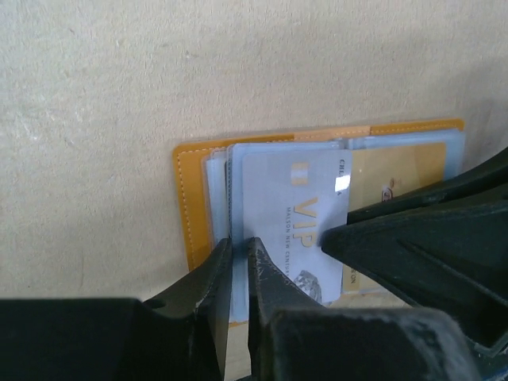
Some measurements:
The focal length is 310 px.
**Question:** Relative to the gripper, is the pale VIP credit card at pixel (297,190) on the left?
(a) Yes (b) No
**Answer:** b

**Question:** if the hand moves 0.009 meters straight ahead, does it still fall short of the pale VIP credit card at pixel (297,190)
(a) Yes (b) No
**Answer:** a

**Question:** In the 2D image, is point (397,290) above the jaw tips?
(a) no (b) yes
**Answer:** a

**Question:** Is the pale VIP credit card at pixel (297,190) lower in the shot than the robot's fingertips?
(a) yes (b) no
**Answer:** b

